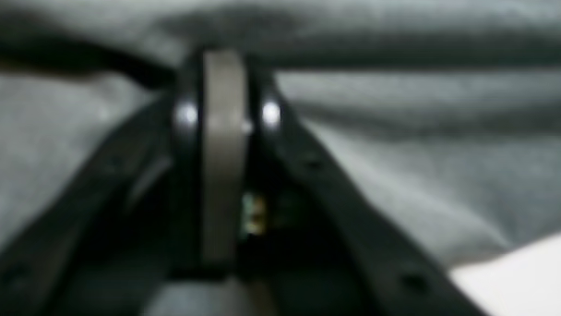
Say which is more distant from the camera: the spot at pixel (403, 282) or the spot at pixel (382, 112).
the spot at pixel (382, 112)
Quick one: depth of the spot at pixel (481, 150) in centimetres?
13.2 cm
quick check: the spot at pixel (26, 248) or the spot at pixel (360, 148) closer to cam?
the spot at pixel (26, 248)
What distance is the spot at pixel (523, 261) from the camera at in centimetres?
13.3 cm
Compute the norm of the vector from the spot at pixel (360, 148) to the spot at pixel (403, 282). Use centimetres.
6.2 cm
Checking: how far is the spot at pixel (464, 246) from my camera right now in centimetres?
12.6 cm
